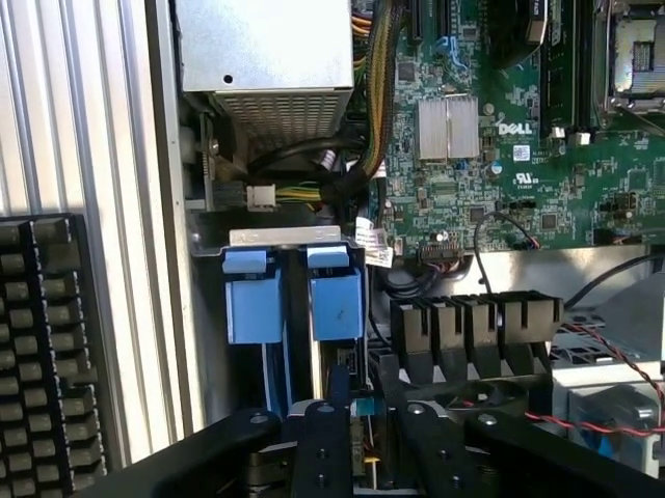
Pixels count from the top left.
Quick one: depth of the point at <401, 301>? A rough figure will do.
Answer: The range from the camera to the point at <401, 301> is 26 centimetres.
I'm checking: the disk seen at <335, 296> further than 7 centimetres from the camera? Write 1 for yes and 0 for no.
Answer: 1
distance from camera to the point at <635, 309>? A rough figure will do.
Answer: The distance between the camera and the point at <635, 309> comes out to 27 centimetres.
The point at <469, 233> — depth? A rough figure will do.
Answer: The distance between the lens and the point at <469, 233> is 31 centimetres.
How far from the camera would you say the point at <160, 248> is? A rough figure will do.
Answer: In this image, the depth of the point at <160, 248> is roughly 32 centimetres.
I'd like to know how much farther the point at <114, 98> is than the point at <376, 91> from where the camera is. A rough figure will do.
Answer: The camera's distance to the point at <114, 98> is greater than its distance to the point at <376, 91> by 9 centimetres.
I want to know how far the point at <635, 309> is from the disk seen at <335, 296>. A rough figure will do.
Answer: distance from the point at <635, 309> to the disk seen at <335, 296> is roughly 22 centimetres
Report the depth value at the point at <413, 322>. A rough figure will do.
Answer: The camera is separated from the point at <413, 322> by 24 centimetres.
